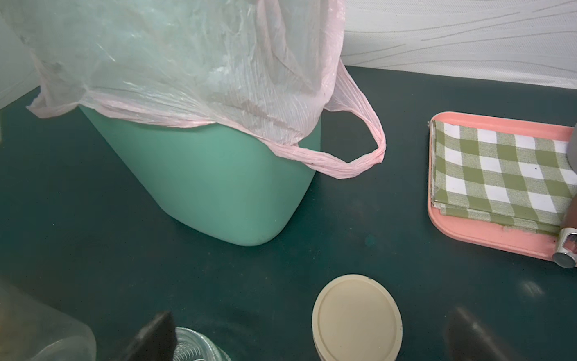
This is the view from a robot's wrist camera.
What's the camera's distance to point (444, 5), in inches? Round it. Number only. Answer: 18
What's the camera's distance to the pink tray at (457, 227), in inches? Round it. Number only. Answer: 12
What's the camera's distance to the loose beige lid at (356, 325), in inches? Round it. Number only. Answer: 10
What's the camera's distance to the mint-green bin at (211, 185), in inches? Round it. Number only. Answer: 10
What's the camera's distance to point (22, 31), in inches? Round it. Number only. Answer: 6
